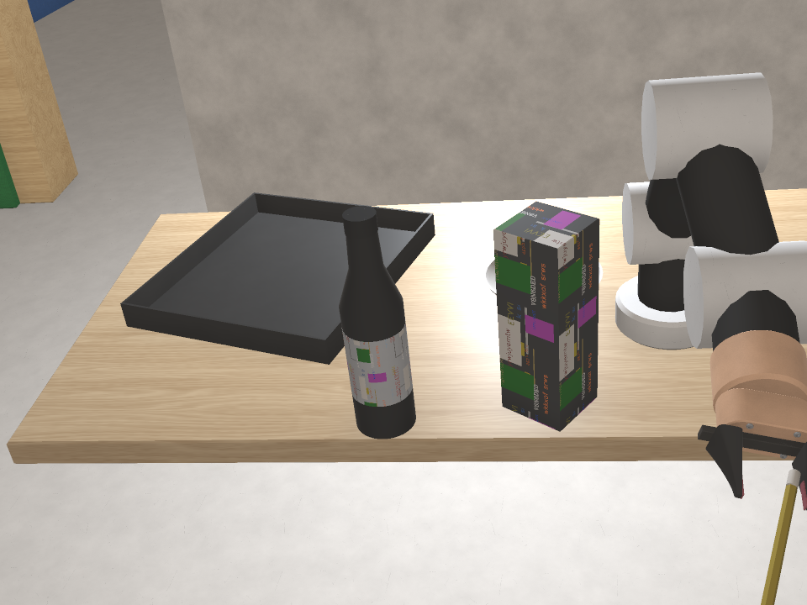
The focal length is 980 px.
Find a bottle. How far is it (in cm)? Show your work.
Location: (375, 334)
Edges: (341, 326), (404, 318)
Size in the image = √((404 - 341)² + (326 - 318)²) = 64 px
True size ≈ 5.8 cm
Distance from the camera = focal length × true size / size in the image = 980 × 5.8 / 64 = 88.8 cm
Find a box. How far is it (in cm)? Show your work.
Location: (548, 313)
Edges: (546, 204), (546, 425)
Size in the image = 425 - 204 = 221 px
True size ≈ 21.4 cm
Distance from the camera = focal length × true size / size in the image = 980 × 21.4 / 221 = 94.9 cm
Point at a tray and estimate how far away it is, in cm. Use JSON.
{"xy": [271, 276], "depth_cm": 124.2}
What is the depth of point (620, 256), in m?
1.21
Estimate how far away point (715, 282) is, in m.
0.78
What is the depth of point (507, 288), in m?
0.90
